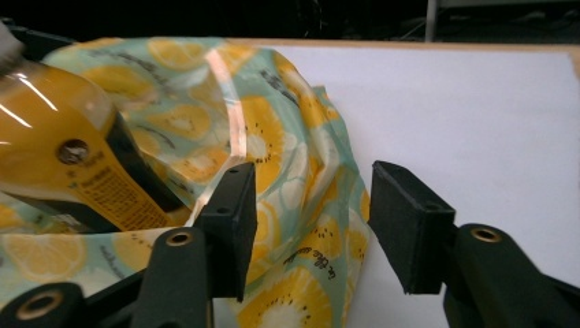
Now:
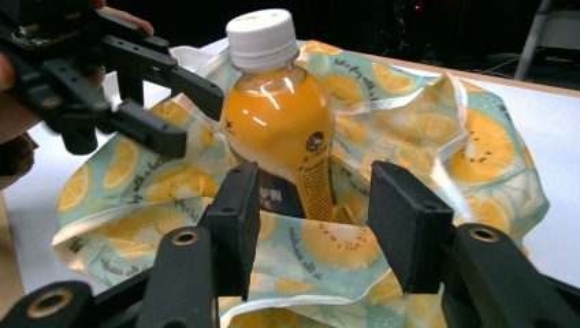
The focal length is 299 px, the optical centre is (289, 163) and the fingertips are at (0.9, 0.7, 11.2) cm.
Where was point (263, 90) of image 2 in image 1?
out of view
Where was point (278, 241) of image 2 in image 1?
[94, 264]
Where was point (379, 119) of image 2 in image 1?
[203, 99]
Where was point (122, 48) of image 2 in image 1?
out of view
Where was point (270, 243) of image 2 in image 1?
[87, 269]
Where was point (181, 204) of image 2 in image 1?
out of view
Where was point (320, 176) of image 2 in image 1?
[117, 187]
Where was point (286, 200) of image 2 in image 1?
[87, 221]
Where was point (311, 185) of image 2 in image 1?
[106, 199]
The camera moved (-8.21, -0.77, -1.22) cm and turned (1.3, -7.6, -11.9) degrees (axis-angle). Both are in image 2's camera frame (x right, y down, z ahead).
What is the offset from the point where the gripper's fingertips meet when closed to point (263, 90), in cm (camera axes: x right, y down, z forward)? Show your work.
Match in image 1: out of view, so can't triangulate
Estimated depth ≈ 13.8 cm
Right of the camera = (x - centre x) * depth / focal length = (263 - 289) * 13.8 / 299 = -1.2 cm
Down from the camera = (y - centre y) * depth / focal length = (90 - 163) * 13.8 / 299 = -3.4 cm
From the fingertips = (right, down, depth) - fingertips = (-1.2, -3.4, 13.8) - (0.9, 0.7, 11.2) = (-2.1, -4.1, 2.6) cm
Between the fingers? no
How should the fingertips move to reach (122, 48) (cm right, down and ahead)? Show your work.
Match in image 1: out of view, so can't triangulate
Estimated depth ≈ 19.6 cm
Right of the camera ≈ -11.1 cm
Down from the camera ≈ -7.7 cm
From the fingertips = (right, down, depth) - fingertips = (-11.1, -7.7, 19.6) - (0.9, 0.7, 11.2) = (-12.0, -8.4, 8.4) cm
Between the fingers? no
